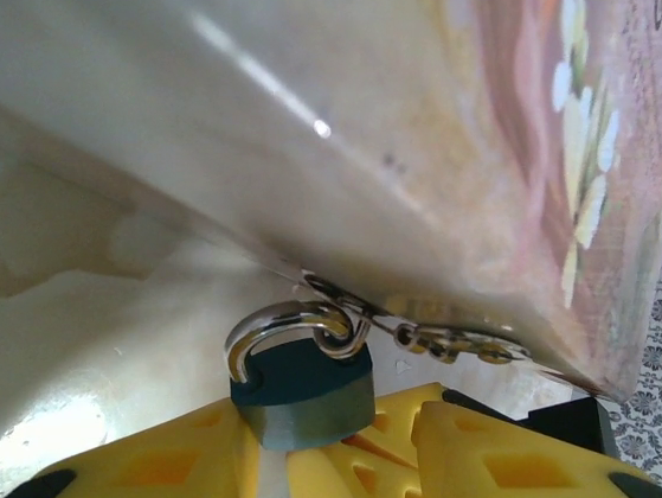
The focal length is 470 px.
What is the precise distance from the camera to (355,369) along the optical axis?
88mm

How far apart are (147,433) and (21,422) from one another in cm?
3.6

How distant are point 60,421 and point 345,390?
6.2 cm

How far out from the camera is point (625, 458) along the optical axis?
0.583m

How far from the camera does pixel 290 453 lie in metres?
0.106

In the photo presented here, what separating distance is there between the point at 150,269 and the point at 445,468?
75mm

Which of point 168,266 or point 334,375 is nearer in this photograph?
point 334,375

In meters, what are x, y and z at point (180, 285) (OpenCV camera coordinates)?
(-0.037, 0.009, 0.114)

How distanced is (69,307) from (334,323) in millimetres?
55

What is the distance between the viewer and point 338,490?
98 millimetres

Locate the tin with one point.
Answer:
(441, 141)

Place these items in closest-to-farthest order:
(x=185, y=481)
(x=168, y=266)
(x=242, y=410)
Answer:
(x=185, y=481), (x=242, y=410), (x=168, y=266)

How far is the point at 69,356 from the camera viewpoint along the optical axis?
3.80 inches

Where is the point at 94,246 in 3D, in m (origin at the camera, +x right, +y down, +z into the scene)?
(-0.049, -0.001, 0.097)

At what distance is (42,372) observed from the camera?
0.305 ft

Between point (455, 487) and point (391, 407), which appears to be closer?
point (455, 487)

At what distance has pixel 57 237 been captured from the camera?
0.298 feet

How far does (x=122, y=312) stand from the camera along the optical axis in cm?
10.4

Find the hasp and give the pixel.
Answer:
(447,343)
